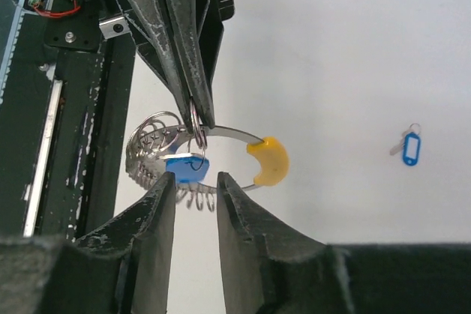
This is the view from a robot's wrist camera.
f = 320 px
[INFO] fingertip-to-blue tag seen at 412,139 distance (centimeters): 43.0
